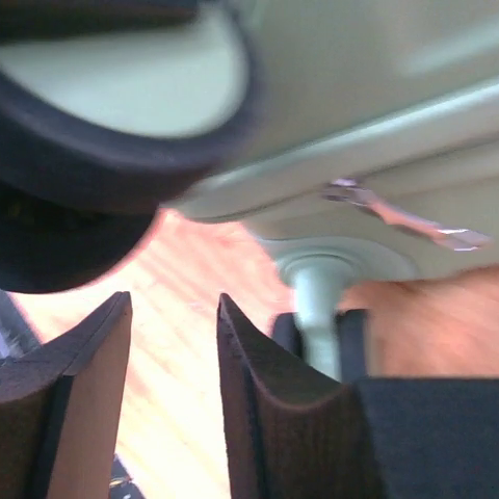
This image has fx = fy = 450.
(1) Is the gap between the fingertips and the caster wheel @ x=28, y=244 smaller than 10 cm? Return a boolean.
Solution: true
